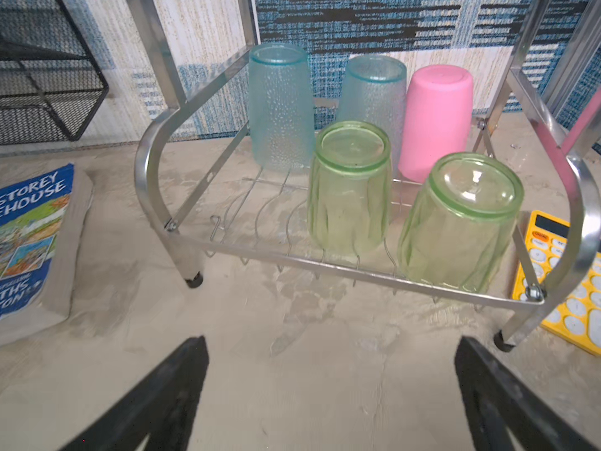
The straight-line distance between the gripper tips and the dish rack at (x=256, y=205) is 30.1 centimeters.
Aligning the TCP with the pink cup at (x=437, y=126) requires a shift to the right.
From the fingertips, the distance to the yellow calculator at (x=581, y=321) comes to 30.1 centimeters.
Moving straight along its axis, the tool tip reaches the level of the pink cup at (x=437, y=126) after 22.0 centimeters.
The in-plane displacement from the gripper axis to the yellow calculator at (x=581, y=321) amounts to 24.0 centimeters right and 13.1 centimeters down.
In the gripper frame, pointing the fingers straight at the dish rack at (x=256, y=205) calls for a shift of 9.6 centimeters left and 9.0 centimeters down.
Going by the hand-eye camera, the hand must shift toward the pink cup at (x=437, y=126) up.
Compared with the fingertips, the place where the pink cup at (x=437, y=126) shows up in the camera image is higher.
